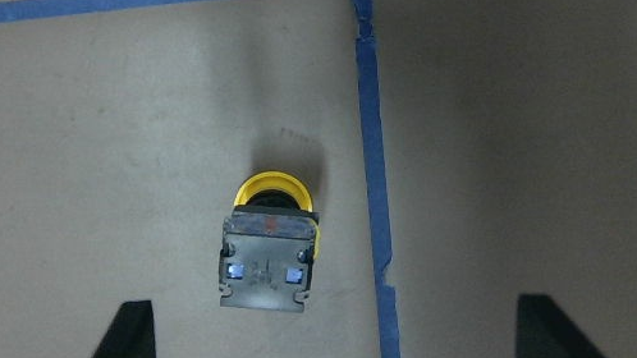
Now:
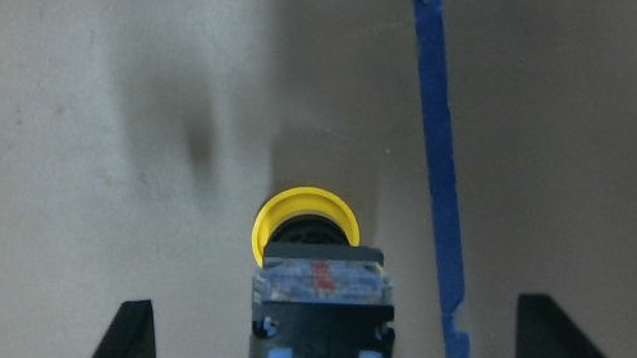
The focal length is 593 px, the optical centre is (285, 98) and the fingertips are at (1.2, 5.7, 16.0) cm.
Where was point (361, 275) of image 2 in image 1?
[295, 223]
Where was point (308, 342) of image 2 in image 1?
[255, 260]
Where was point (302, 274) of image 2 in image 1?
[256, 221]
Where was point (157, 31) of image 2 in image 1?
[172, 57]
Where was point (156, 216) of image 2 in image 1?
[166, 189]
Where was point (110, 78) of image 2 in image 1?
[137, 89]
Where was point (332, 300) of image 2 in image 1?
[271, 235]
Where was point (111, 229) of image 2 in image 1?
[134, 197]
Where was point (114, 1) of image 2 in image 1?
[142, 36]
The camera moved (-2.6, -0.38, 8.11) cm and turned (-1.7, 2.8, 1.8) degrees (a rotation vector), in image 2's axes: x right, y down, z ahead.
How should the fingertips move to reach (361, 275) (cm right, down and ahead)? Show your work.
Same point in image 1: (295, 223)
Lens distortion: small
With the camera's turn undone = (295, 223) rotated by (1.7, -2.8, -1.8) degrees = (270, 205)
Disparity in x = 270 - 361 = -91 px
Pixels from centre = 270 - 285 = -15 px
Depth = (focal length * move right - pixels from centre * move ahead) / disparity = (593 * (-2.6) - (-15) * 8.11) / (-91) = (-1541.8 - (-121.65)) / (-91) = -1420.15 / (-91) = 15.6 cm
Right of the camera = (x - centre x) * depth / focal length = (361 - 285) * 15.6 / 593 = 2.0 cm
Down from the camera = (y - centre y) * depth / focal length = (275 - 98) * 15.6 / 593 = 4.7 cm
From the fingertips = (right, down, depth) - fingertips = (2.0, 4.7, 15.6) - (1.2, 5.7, 16.0) = (0.8, -1.0, -0.4) cm
Is that point where the fingertips would close? maybe
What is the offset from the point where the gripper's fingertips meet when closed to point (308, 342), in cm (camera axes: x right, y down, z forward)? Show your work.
Same point in image 1: (255, 260)
Lens distortion: small
With the camera's turn undone = (255, 260) rotated by (1.7, -2.8, -1.8) degrees = (231, 243)
Disparity in y = 243 - 342 = -99 px
Pixels from centre = 243 - 98 = 145 px
Depth = (focal length * move down - pixels from centre * move ahead) / disparity = (593 * (-0.38) - 145 * 8.11) / (-99) = (-225.34 - 1175.95) / (-99) = -1401.29 / (-99) = 14.2 cm
Right of the camera = (x - centre x) * depth / focal length = (308 - 285) * 14.2 / 593 = 0.6 cm
Down from the camera = (y - centre y) * depth / focal length = (342 - 98) * 14.2 / 593 = 5.8 cm
From the fingertips = (right, down, depth) - fingertips = (0.6, 5.8, 14.2) - (1.2, 5.7, 16.0) = (-0.6, 0.1, -1.8) cm
Is that point where the fingertips would close? yes
